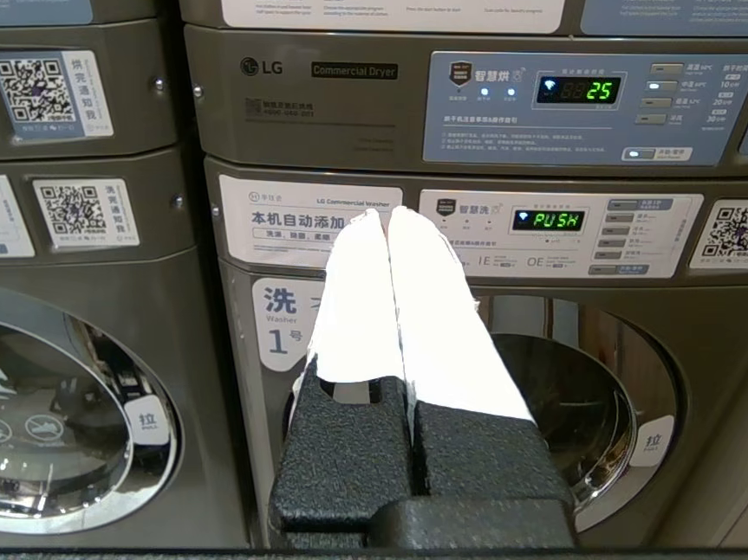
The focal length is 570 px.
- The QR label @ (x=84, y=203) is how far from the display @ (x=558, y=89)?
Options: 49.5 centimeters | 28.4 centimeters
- 49.5 centimeters
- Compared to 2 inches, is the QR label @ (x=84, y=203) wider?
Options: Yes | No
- Yes
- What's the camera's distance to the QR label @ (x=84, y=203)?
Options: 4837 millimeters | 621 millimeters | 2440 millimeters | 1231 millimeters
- 621 millimeters
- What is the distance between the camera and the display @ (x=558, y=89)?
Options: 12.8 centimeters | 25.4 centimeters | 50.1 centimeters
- 50.1 centimeters
